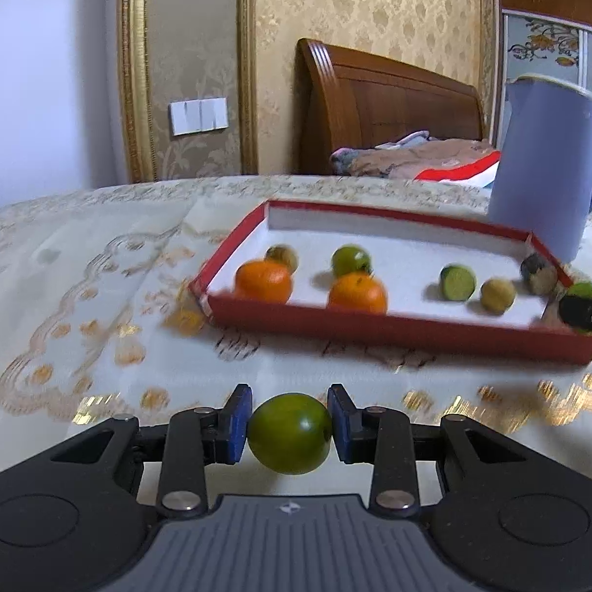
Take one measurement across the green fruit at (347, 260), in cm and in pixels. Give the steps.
True size ≈ 3.3 cm
Opposite edges: (331, 262), (370, 258)
Apparent size = √((370 − 331)² + (262 − 258)²) = 39 px
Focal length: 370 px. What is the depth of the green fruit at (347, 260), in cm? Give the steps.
Distance = focal length × true size / apparent size = 370 × 3.3 / 39 = 31.3 cm
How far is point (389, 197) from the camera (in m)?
0.534
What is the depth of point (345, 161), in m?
1.110
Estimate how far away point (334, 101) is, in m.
1.098
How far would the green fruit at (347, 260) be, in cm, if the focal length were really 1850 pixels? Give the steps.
Distance = focal length × true size / apparent size = 1850 × 3.3 / 39 = 156.5 cm
